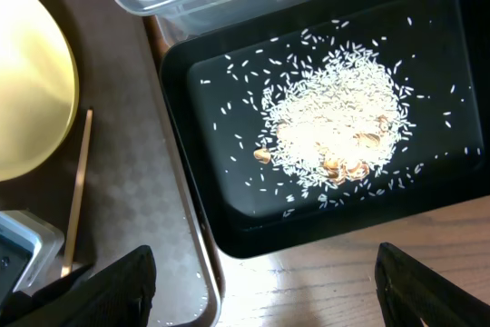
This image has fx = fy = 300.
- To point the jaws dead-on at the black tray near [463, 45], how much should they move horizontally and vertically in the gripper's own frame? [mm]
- The in-plane displacement from the gripper axis to the black tray near [463, 45] amounts to 180 mm right and 57 mm up.
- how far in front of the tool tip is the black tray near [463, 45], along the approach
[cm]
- Along the gripper's pointing direction, the black tray near [463, 45] lies ahead of the fingertips by 20.8 cm.
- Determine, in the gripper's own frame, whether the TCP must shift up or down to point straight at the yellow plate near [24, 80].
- To aim directly at the yellow plate near [24, 80], the end effector must shift, in its own frame, up.
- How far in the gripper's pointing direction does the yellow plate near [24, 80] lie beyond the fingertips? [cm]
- Along the tool axis, the yellow plate near [24, 80] sits beyond the tool tip by 20.5 cm.
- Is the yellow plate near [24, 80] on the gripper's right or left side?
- Measured against the claw, the yellow plate near [24, 80] lies left.
